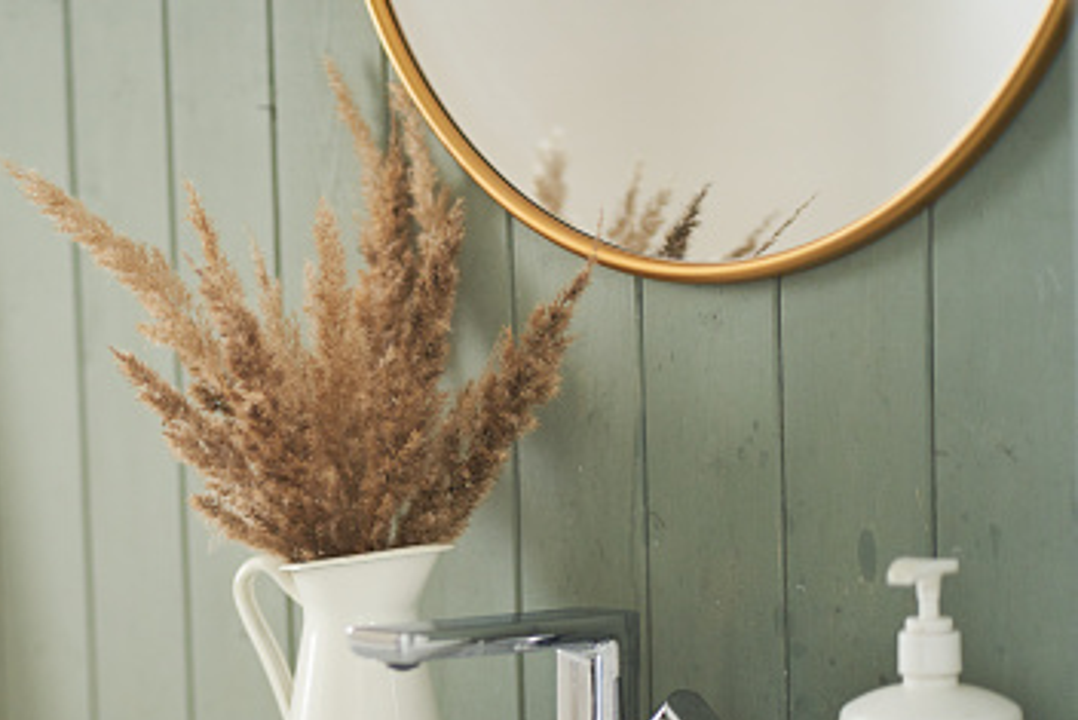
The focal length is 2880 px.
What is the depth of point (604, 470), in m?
1.513
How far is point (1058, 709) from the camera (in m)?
1.338
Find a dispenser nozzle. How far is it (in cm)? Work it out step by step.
Location: (929, 620)
Edge pixels: (920, 559), (932, 675)
Size in pixels = √((932 - 920)² + (675 - 559)²) = 117 px
Physical size ≈ 5.2 cm
Distance = focal length · physical size / size in pixels = 2880 · 5.2 / 117 = 128.0 cm
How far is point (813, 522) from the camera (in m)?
1.423
